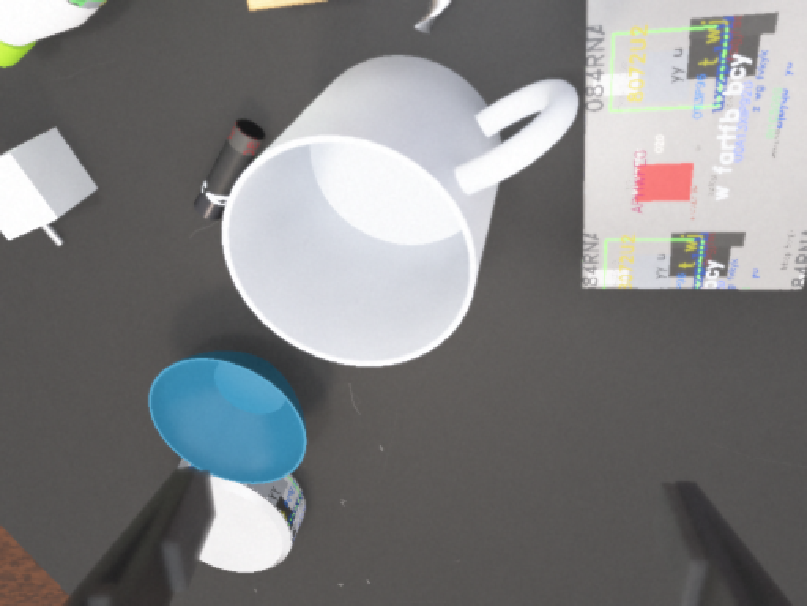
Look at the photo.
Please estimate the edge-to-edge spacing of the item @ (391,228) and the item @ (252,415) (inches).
About 3.2 in.
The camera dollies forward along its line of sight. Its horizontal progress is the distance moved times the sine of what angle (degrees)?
About 35°.
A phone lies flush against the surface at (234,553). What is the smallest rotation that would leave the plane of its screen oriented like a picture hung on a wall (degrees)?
About 90°.
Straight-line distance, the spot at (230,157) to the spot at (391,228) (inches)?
About 3.1 in.
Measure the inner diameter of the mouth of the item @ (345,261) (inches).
About 3.3 in.
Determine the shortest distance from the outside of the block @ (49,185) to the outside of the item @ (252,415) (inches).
About 3.5 in.
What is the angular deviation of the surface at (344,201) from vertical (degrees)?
About 90°.
